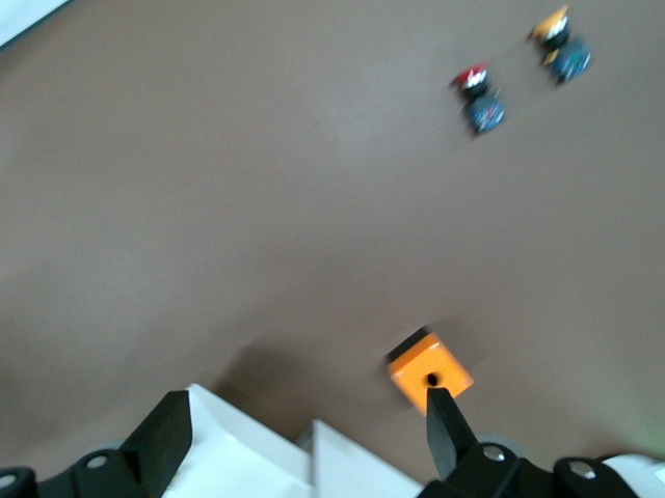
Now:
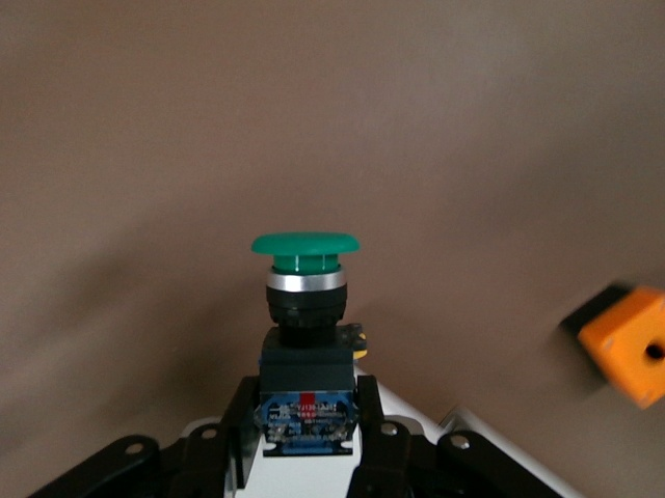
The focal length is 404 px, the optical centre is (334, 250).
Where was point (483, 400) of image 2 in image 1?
[333, 412]
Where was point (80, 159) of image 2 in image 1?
[31, 251]
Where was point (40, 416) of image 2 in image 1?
[13, 430]
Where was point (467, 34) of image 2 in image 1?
[301, 155]
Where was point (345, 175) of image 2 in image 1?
[220, 257]
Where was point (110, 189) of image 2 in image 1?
[54, 271]
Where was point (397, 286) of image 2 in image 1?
[264, 333]
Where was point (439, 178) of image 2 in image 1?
[288, 257]
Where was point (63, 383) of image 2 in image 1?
[29, 406]
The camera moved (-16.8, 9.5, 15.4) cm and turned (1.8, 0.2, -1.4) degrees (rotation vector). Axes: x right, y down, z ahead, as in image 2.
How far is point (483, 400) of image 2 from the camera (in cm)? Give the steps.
Same point in image 1: (333, 412)
Lens distortion: small
Without the rotation = (333, 412) rotated by (-1.8, -0.2, 1.4) degrees = (327, 427)
Shift in x = 327 - 483 = -156 px
Pixels from centre = 327 - 334 = -7 px
Depth = (focal length × move right - pixels from centre × move ahead) / shift = (404 × (-16.8) - (-7) × 15.4) / (-156) = (-6787.2 - (-107.8)) / (-156) = -6679.4 / (-156) = 42.8 cm
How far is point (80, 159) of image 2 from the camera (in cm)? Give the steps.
Same point in image 1: (31, 251)
Lens distortion: small
Without the rotation = (31, 251) rotated by (-1.8, -0.2, 1.4) degrees = (29, 256)
Shift in y = 256 - 159 = 97 px
Pixels from centre = 256 - 250 = 6 px
Depth = (focal length × move down - pixels from centre × move ahead) / shift = (404 × 9.5 - 6 × 15.4) / 97 = (3838 - 92.4) / 97 = 3745.6 / 97 = 38.6 cm
